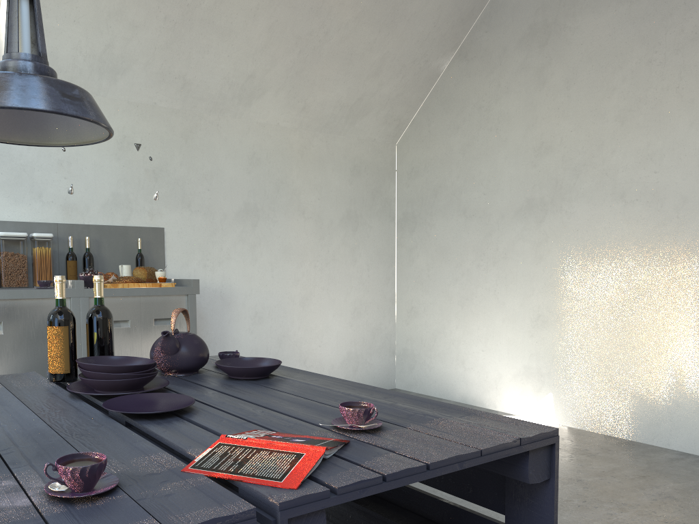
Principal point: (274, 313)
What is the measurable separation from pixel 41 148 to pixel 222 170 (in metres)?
1.36

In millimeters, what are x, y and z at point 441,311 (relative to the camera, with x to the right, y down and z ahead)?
(1490, -13, 5351)

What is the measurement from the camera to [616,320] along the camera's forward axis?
4.09 metres

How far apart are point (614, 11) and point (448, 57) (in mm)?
1362

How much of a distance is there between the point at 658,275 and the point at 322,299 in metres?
2.52

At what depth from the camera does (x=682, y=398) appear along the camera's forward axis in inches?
149

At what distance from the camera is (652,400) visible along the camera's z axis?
3.93 meters

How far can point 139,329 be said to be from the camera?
380 cm

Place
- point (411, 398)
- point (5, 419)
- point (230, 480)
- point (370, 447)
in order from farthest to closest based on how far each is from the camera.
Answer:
point (411, 398) → point (5, 419) → point (370, 447) → point (230, 480)

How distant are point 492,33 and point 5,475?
5.03 m

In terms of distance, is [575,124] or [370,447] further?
[575,124]

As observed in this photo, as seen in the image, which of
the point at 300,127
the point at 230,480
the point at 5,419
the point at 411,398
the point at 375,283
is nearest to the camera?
the point at 230,480

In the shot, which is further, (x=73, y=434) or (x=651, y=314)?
(x=651, y=314)

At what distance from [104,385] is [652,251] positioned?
3.72 metres

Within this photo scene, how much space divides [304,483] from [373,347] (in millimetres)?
4749

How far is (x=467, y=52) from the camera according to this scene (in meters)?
4.99

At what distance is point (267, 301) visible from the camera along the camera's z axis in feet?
16.3

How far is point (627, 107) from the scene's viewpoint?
3.97 metres

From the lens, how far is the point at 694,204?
367 cm

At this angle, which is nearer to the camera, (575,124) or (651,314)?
(651,314)

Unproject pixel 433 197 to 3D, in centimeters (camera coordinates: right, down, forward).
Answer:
(143, -104, 537)

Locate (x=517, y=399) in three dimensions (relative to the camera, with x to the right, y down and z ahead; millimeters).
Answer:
(1921, 690, 4757)

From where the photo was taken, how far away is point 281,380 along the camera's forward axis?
197 centimetres
